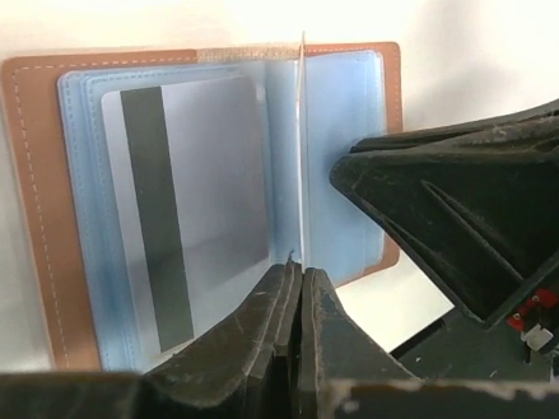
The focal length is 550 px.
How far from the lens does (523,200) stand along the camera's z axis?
17.5cm

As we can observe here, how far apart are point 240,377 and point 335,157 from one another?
159 millimetres

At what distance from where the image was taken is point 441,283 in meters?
0.192

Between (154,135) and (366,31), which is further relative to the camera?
(366,31)

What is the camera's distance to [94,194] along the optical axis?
6.55 inches

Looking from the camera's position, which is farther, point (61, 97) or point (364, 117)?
point (364, 117)

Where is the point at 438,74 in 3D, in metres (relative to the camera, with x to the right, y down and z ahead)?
(0.078, -0.066, 0.264)

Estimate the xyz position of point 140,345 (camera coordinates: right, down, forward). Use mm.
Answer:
(-45, 44, 183)

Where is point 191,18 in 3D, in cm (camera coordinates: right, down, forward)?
(-2.8, -6.1, 17.9)

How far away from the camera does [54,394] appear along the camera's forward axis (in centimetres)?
3.4

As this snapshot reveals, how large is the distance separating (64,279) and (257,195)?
0.070 m

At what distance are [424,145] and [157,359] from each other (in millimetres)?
122

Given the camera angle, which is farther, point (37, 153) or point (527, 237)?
point (527, 237)

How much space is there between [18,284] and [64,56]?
0.215ft

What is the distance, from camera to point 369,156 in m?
0.200

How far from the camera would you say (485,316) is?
186mm

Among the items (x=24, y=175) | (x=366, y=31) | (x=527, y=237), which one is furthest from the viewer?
(x=366, y=31)

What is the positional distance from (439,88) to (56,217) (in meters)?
0.187

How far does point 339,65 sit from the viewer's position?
0.718 ft

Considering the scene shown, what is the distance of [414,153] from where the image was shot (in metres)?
0.190

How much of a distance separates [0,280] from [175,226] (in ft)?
0.169

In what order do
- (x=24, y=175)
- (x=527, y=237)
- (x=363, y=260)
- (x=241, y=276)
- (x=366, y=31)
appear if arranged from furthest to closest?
(x=363, y=260), (x=366, y=31), (x=241, y=276), (x=527, y=237), (x=24, y=175)

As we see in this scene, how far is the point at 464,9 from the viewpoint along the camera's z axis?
0.874ft
